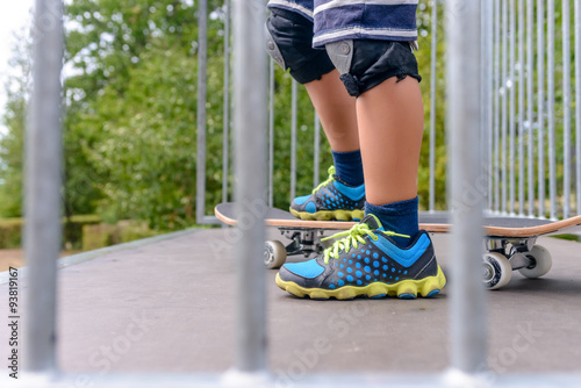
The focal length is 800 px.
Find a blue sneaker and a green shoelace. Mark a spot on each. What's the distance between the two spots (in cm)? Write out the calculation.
Blue sneaker: pixel (366, 267), depth ≈ 107.7 cm
Green shoelace: pixel (351, 239), depth ≈ 110.5 cm
Difference in the image plane ≈ 4.0 cm
Depth difference = 110.5 - 107.7 = 2.8 cm
Total distance = √(difference in the image plane² + depth difference²) = √(4.0² + 2.8²) = 4.9 cm
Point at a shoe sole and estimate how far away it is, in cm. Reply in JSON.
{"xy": [372, 288], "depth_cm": 107.7}
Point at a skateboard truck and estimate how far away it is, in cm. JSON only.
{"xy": [514, 259], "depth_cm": 120.2}
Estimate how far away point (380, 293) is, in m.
1.08
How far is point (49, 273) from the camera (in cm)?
71.0
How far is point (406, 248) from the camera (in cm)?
110.1
